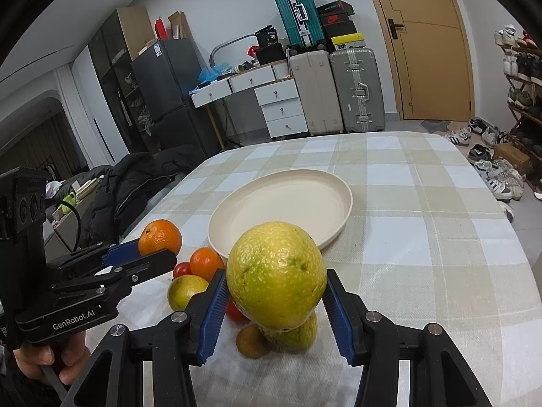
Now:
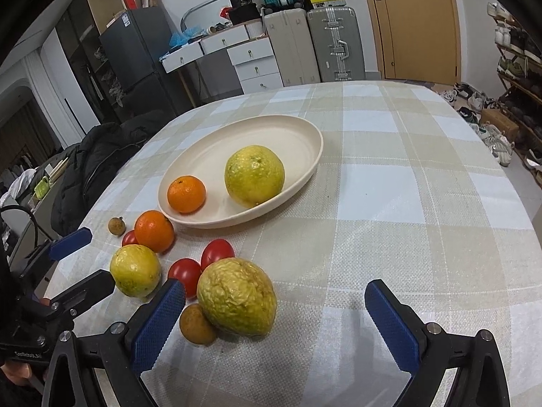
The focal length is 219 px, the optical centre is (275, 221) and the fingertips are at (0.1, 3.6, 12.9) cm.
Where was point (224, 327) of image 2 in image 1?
[278, 341]
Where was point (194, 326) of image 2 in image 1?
[248, 342]
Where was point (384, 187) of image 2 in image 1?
[399, 236]
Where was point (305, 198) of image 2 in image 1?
[337, 246]
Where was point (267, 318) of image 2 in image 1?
[311, 336]
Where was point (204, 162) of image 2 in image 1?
[247, 205]
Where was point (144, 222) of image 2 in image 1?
[200, 258]
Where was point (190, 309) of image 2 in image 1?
[246, 328]
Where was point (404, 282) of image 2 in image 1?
[412, 311]
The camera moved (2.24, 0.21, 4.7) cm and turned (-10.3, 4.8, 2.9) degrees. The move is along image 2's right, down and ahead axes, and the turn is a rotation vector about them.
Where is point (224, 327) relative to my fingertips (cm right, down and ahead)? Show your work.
Same point in image 1: (278, 341)
Lens distortion: too large to triangulate
Estimated depth ≈ 11.2 cm
Right of the camera ≈ -2.9 cm
Down from the camera ≈ 6.1 cm
From the fingertips = (right, down, depth) - fingertips = (-2.9, 6.1, 11.2) - (0.1, 3.6, 12.9) = (-3.0, 2.5, -1.7) cm
Between the fingers? no
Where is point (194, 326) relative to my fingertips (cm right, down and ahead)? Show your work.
Same point in image 1: (248, 342)
Lens distortion: too large to triangulate
Estimated depth ≈ 12.1 cm
Right of the camera ≈ -5.1 cm
Down from the camera ≈ 6.7 cm
From the fingertips = (right, down, depth) - fingertips = (-5.1, 6.7, 12.1) - (0.1, 3.6, 12.9) = (-5.2, 3.1, -0.8) cm
Between the fingers? no
